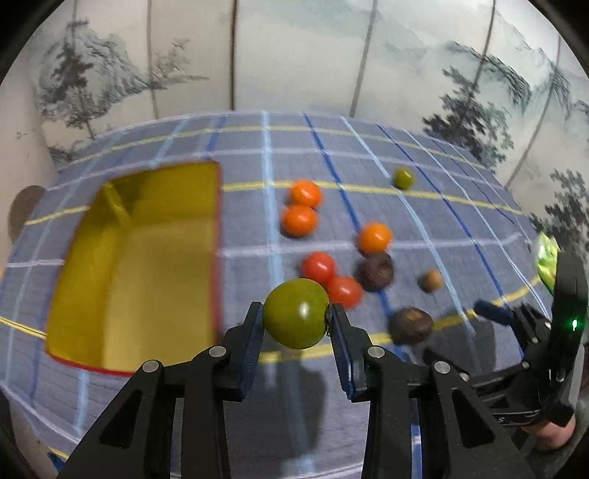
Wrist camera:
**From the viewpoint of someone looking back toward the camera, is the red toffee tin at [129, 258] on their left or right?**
Right

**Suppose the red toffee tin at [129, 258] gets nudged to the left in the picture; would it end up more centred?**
No

